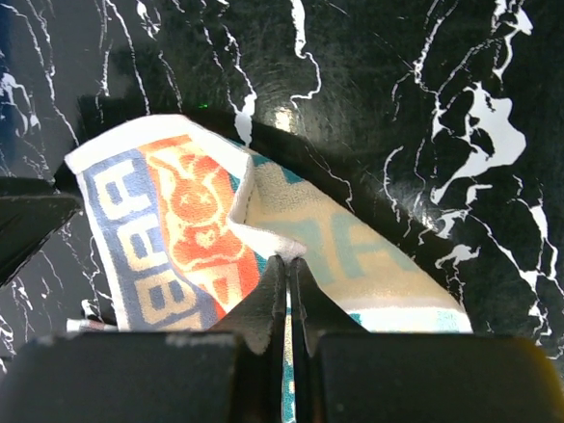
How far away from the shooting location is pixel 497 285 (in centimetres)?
19.1

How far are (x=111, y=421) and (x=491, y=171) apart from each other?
185mm

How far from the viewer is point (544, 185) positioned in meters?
0.17

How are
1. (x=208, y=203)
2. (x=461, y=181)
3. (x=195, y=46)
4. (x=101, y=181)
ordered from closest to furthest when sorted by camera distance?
(x=461, y=181) < (x=195, y=46) < (x=208, y=203) < (x=101, y=181)

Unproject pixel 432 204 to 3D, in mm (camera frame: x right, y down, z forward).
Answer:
(77, -3, 190)

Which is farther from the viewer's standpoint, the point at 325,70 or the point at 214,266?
the point at 214,266

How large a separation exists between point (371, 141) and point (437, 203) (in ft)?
0.15

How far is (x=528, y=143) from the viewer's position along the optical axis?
0.16 meters

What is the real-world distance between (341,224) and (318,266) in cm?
3.0

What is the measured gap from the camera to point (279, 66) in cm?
19.5

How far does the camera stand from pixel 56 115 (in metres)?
0.27

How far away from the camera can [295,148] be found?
0.21 m

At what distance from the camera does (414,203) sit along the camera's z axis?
193 millimetres

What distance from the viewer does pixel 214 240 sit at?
24.1 centimetres

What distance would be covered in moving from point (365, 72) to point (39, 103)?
232mm

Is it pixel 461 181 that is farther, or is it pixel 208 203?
pixel 208 203

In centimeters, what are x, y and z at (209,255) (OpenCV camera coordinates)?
(-4.6, 2.9, 24.4)

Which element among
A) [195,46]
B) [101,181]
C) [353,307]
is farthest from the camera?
[101,181]

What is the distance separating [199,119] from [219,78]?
0.03 metres

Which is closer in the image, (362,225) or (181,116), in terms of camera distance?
(362,225)

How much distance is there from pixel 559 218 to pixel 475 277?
0.05 m

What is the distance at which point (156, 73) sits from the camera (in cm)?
22.5

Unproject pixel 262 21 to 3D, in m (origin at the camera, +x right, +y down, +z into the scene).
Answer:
(-0.010, -0.095, 0.190)
